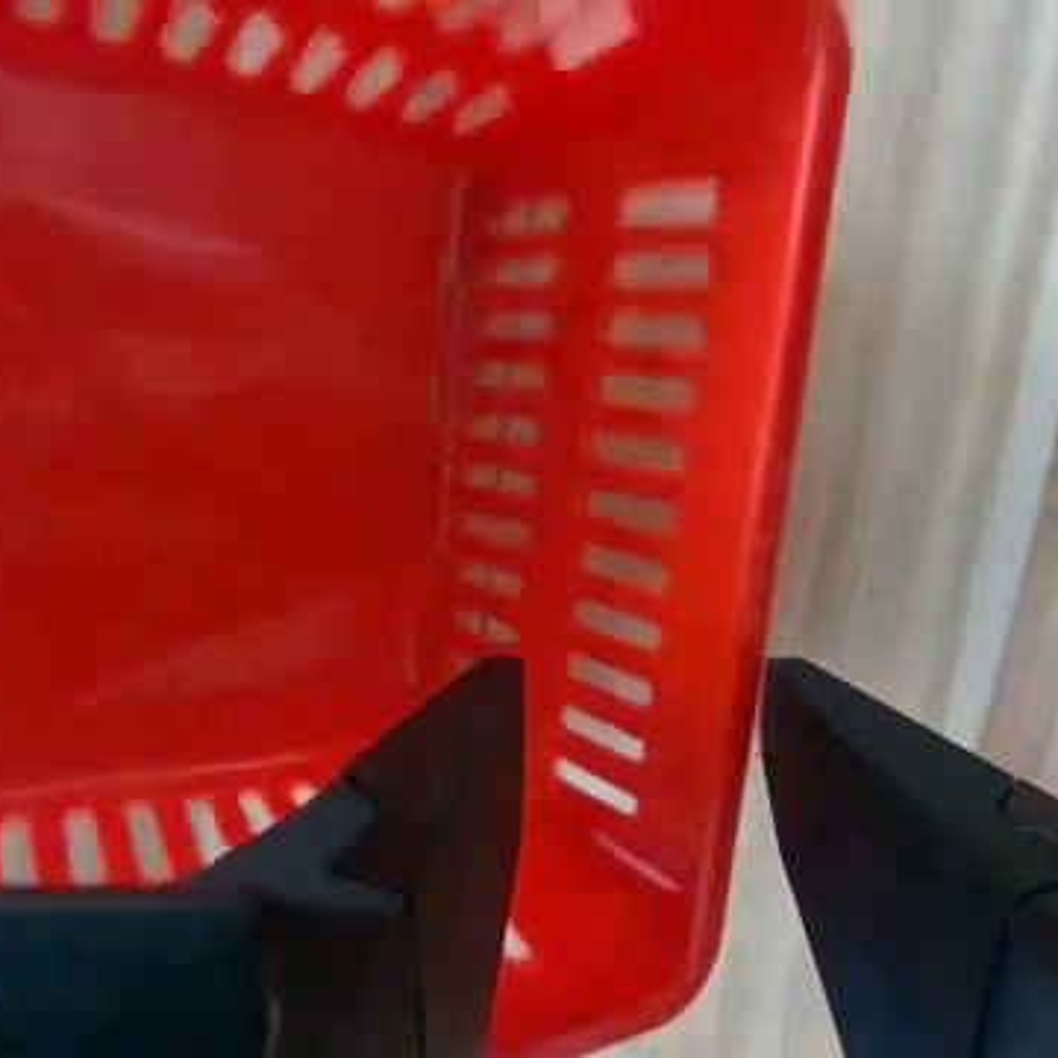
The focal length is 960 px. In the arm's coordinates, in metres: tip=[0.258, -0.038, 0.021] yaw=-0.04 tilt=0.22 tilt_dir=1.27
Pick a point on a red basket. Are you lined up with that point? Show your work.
Red basket: at (218, 336)
Spot straight below the gripper: (626, 624)
Error right in the image: about -0.059 m
Error up in the image: about 0.045 m
Image right, in the arm's axes = (cos(yaw), sin(yaw)) = (cos(-0.04), sin(-0.04)) = (0.999, -0.040)
Image up, in the arm's axes = (-sin(yaw), cos(yaw)) = (0.040, 0.999)
Move = error right * image right + error up * image up = -0.059 * (0.999, -0.040) + 0.045 * (0.040, 0.999) = (-0.057, 0.047) m
Goal = tip + move = (0.258, -0.038) + (-0.057, 0.047) = (0.201, 0.009) m
Distance to move = sqrt((-0.057)^2 + 0.047^2) = 0.074 m
Lined up (within 0.02 m)? 0.074 >= 0.02, so no
